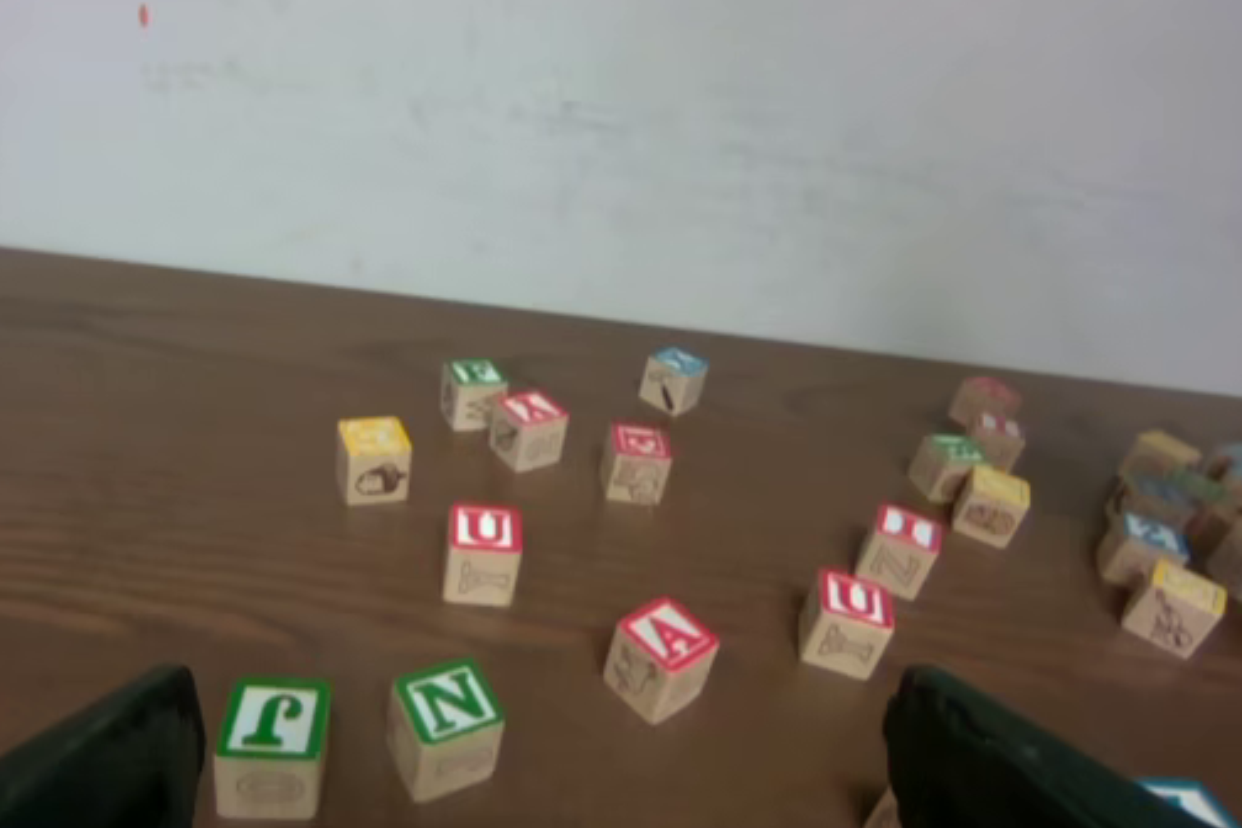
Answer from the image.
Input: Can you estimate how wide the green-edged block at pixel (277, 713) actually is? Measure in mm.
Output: Something like 30 mm.
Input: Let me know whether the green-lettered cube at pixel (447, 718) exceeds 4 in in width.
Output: No
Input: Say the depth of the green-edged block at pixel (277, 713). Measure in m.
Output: Close to 0.246 m.
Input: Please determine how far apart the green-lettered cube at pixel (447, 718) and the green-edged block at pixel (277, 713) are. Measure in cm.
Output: My estimate is 5.2 cm.
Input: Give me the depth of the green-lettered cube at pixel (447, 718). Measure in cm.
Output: Estimated at 25.5 cm.
